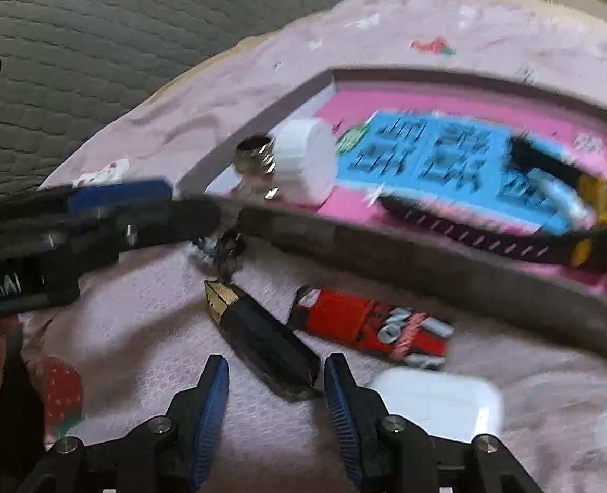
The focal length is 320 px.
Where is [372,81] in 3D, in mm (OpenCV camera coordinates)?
(74, -173, 298)

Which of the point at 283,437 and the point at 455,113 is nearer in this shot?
the point at 283,437

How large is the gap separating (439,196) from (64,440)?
0.20 metres

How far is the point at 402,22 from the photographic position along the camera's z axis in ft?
1.61

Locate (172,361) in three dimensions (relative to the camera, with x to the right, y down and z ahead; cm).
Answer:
(-6.7, 5.8, 14.6)

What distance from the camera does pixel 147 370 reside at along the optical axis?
0.14 m

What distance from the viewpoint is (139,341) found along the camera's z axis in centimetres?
15.8

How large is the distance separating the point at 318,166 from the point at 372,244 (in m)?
0.06

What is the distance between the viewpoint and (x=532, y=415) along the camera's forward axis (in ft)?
0.29

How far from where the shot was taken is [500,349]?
109mm

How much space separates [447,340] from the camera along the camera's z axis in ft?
0.40

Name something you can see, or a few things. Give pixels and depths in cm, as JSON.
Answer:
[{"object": "black-and-gold tube", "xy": [265, 339], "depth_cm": 13.3}]

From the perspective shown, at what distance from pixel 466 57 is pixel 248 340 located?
44.3 centimetres

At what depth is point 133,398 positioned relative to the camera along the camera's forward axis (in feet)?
0.44

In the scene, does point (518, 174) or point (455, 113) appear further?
point (455, 113)

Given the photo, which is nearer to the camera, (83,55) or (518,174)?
(518,174)

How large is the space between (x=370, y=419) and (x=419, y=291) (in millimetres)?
76

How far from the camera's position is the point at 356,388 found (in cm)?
9.4
